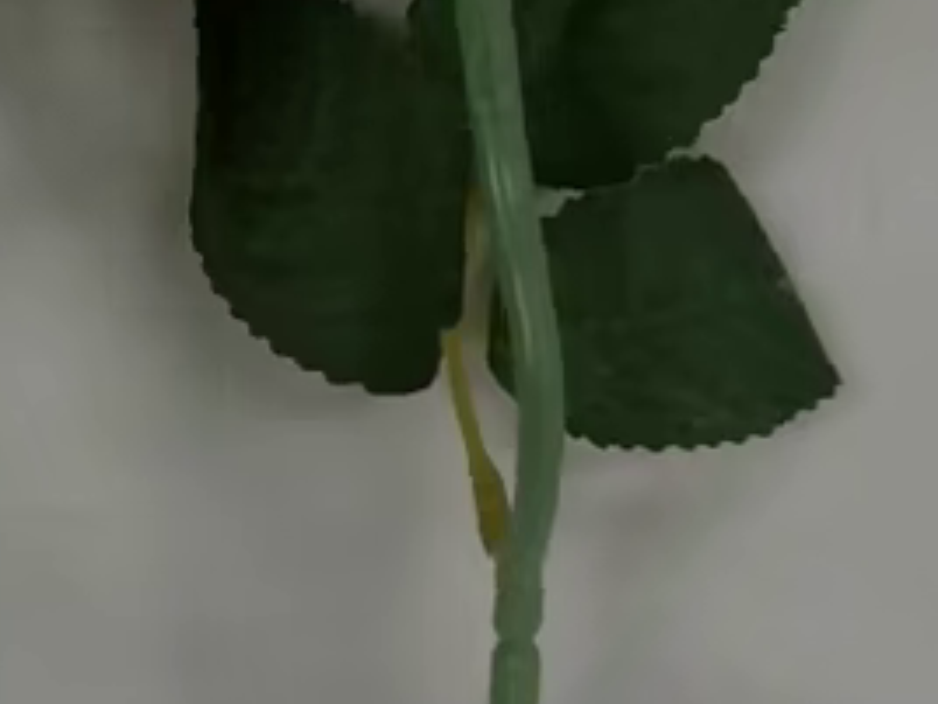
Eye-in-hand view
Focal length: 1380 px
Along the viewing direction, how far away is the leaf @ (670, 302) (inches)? About 6.3 in from the camera.
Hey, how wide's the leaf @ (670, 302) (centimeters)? About 2.8 cm across.
